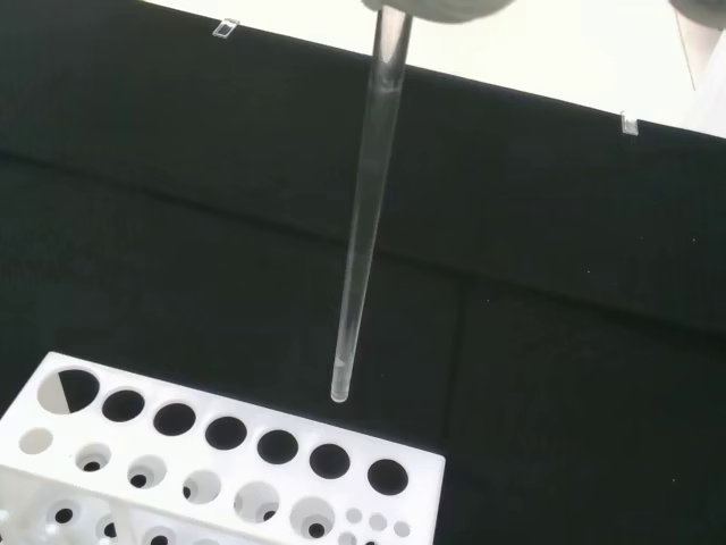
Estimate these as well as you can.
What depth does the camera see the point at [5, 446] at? About 35.5 cm.
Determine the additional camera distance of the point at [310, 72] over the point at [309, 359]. About 29.7 cm.
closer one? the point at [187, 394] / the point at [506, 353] The point at [187, 394].
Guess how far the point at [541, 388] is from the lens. About 53.6 cm.
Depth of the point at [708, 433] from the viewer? About 53.0 cm.
